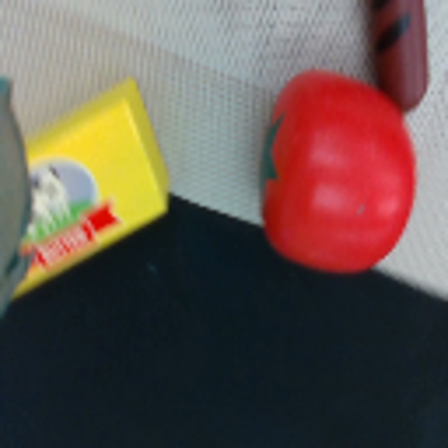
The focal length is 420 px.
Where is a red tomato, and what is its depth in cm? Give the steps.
Pixel: (341, 169)
Edge pixels: (269, 162), (414, 186)
Span in the image = sqrt((414 - 269)^2 + (186 - 162)^2) = 147 px
Physical span ≈ 5.1 cm
Depth = focal length * physical span / span in the image = 420 * 5.1 / 147 = 14.6 cm
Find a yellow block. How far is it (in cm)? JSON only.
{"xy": [89, 183], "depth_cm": 16.6}
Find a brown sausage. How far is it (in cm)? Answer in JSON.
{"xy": [400, 43], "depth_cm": 15.6}
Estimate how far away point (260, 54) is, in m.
0.17
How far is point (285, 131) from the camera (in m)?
0.15
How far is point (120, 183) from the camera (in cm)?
16.5
